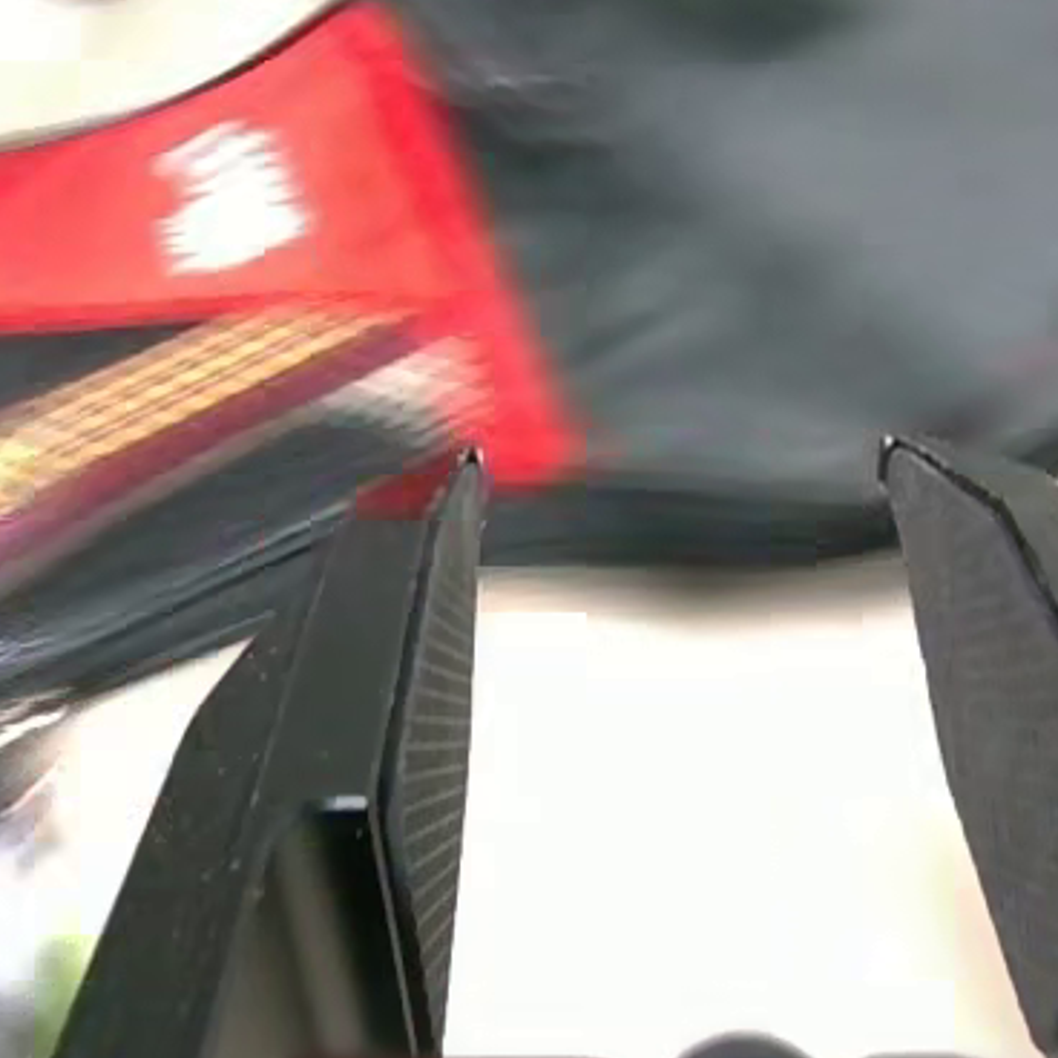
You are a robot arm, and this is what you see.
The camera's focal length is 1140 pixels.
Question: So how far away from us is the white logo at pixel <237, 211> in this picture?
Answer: 22.0 centimetres from the camera.

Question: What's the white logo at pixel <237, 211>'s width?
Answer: My estimate is 2.5 centimetres.

